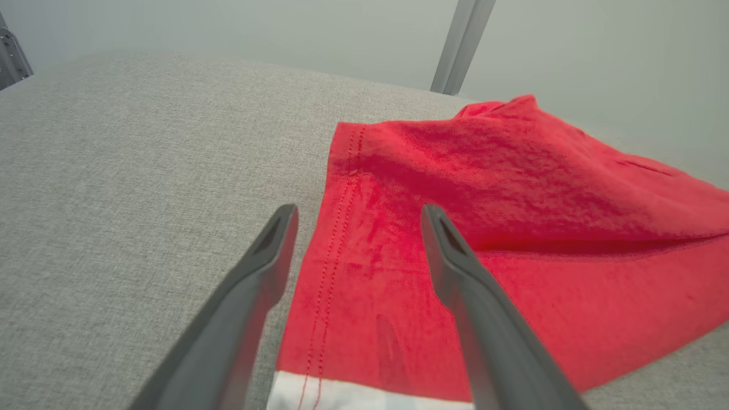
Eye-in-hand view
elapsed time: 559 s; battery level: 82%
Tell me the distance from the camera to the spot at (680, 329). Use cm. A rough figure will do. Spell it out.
sixteen centimetres
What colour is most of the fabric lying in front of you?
Most of the fabric is red.
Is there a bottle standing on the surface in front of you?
No, there isn't.
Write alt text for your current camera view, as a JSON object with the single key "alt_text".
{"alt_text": "Two gripper fingers above a folded piece of cloth on a speckled grey surface."}
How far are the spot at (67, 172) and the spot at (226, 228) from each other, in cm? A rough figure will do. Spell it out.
twelve centimetres
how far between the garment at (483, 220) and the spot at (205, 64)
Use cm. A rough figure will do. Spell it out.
thirty-three centimetres
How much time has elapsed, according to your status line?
The elapsed time is 559 s.
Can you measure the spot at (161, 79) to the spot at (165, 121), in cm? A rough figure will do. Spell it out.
nine centimetres
